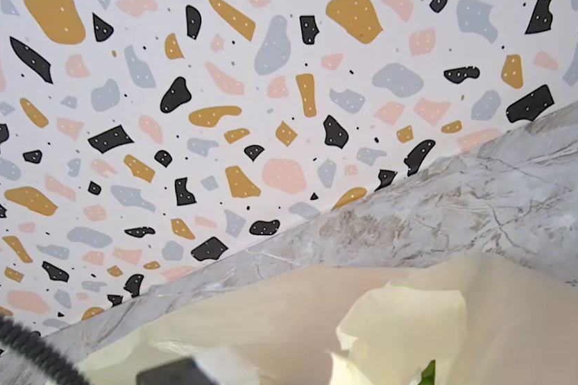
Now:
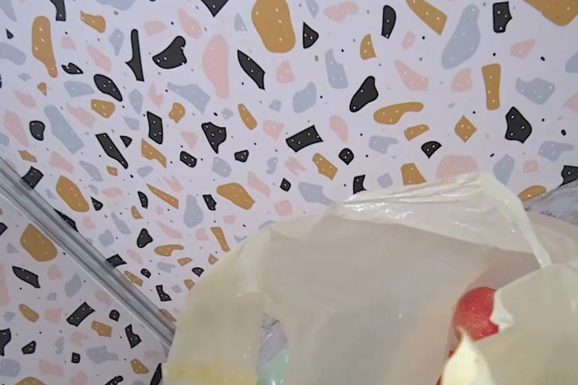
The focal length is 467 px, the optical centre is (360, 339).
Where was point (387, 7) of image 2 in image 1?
[190, 8]
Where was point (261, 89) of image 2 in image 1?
[48, 83]
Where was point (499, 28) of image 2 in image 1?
[308, 40]
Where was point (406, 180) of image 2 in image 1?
[233, 183]
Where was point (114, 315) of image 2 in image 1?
out of view
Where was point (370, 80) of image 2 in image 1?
[181, 81]
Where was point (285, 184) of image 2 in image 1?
[94, 188]
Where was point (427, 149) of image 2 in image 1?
[250, 152]
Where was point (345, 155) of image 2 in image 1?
[162, 157]
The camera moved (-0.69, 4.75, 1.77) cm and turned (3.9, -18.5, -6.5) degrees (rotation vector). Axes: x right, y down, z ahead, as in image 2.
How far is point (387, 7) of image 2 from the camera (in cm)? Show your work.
In image 1: (190, 8)
Lens distortion: small, but non-square pixels can throw off triangulation
Estimated depth ~ 53.4 cm
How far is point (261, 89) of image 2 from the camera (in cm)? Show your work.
In image 1: (48, 83)
Lens distortion: small, but non-square pixels can throw off triangulation
Estimated depth ~ 63.4 cm
